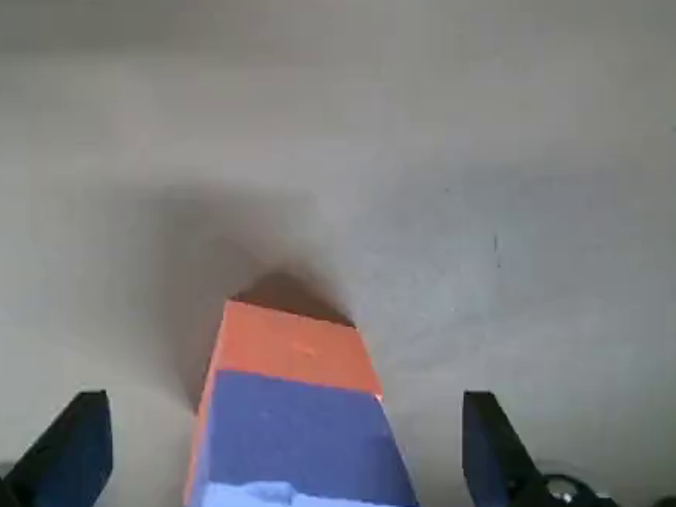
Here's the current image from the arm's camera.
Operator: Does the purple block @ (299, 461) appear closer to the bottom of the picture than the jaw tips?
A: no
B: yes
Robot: B
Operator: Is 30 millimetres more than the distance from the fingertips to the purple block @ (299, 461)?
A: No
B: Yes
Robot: B
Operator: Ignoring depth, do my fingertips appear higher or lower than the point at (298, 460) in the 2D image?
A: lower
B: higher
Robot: B
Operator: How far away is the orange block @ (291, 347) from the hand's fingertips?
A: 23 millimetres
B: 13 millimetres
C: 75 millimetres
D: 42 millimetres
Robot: C
